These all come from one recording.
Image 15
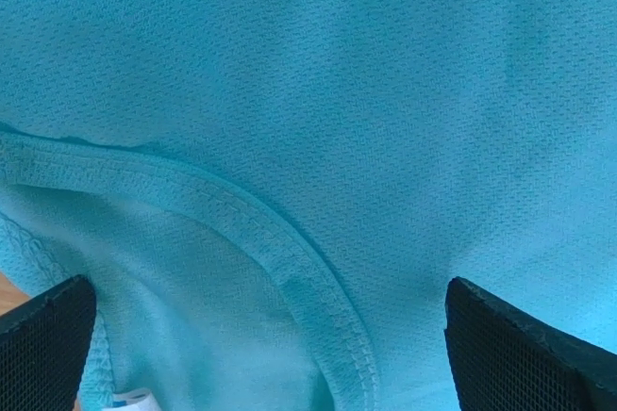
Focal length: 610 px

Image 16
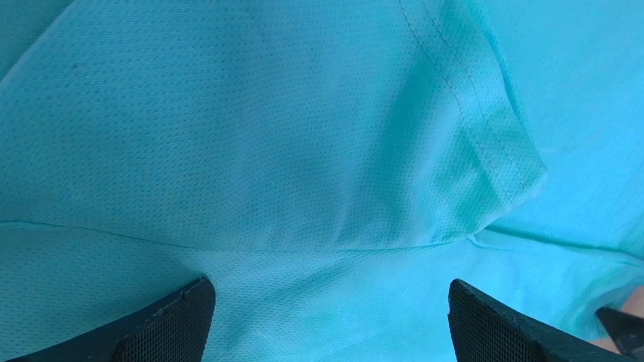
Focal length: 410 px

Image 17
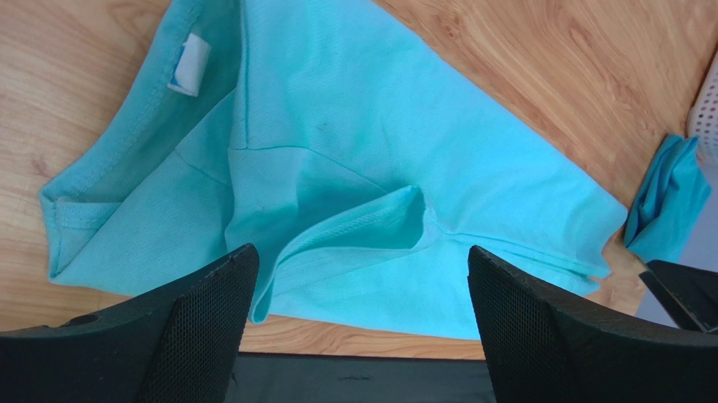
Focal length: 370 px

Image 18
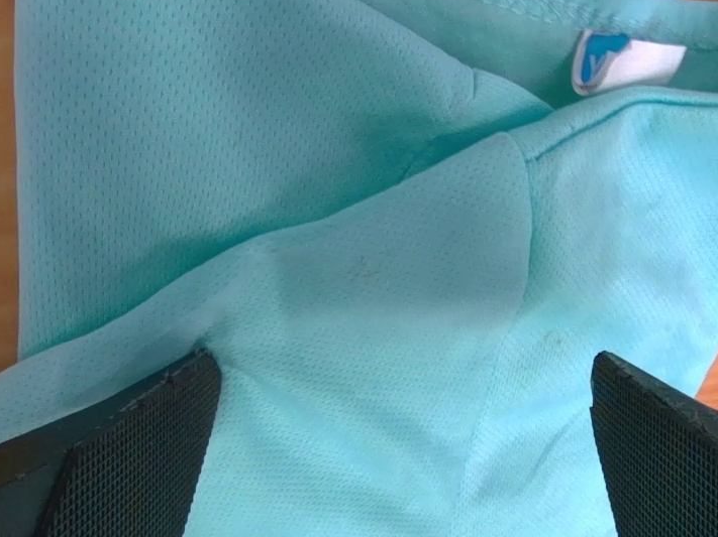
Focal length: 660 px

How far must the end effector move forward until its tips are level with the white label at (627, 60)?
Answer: The white label at (627, 60): 0.059 metres.
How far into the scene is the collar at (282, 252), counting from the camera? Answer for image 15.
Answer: 0.146 metres.
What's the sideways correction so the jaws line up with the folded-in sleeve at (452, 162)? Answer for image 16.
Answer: Best guess: 0.052 metres to the right.
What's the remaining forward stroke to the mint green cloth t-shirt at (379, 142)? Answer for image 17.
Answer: About 0.118 metres along the axis.
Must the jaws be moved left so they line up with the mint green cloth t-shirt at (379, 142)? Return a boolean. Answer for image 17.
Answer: False
